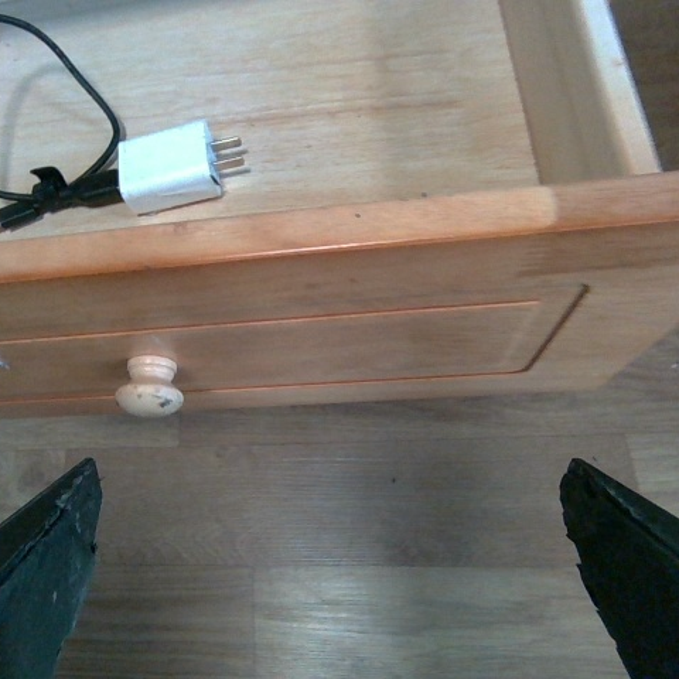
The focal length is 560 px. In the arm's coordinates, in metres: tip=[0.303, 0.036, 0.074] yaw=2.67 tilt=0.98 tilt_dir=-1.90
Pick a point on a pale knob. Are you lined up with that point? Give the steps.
Pale knob: at (149, 396)
Where the gripper would land if lowered vertically: (382, 584)
Gap right in the image ≈ -0.071 m
Gap up in the image ≈ 0.047 m
Image right, in the arm's axes = (cos(yaw), sin(yaw)) = (cos(2.67), sin(2.67)) = (-0.891, 0.454)
Image up, in the arm's axes = (-sin(yaw), cos(yaw)) = (-0.454, -0.891)
Move = gap right × image right + gap up × image up = -0.071 × (-0.891, 0.454) + 0.047 × (-0.454, -0.891) = (0.042, -0.074) m
New position = tip + move = (0.303, 0.036) + (0.042, -0.074) = (0.345, -0.038) m
Distance to move = √(0.042² + (-0.074)²) = 0.085 m
Lined up (within 0.02 m)? 0.085 ≥ 0.02, so no
